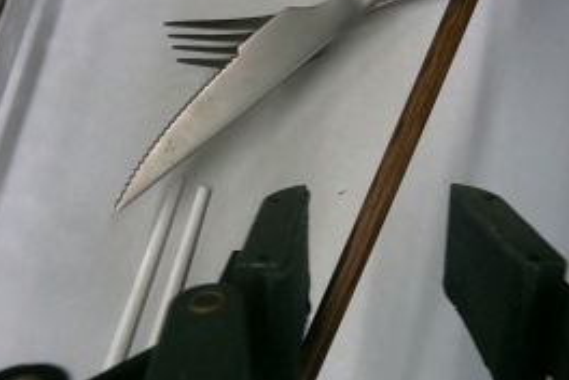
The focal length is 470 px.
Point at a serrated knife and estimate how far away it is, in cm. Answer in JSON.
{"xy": [304, 26], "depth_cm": 17.7}
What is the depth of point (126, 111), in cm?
19.0
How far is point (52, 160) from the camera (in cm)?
18.7
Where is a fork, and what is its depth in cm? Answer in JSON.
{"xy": [214, 35], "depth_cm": 17.8}
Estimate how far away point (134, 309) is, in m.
0.18
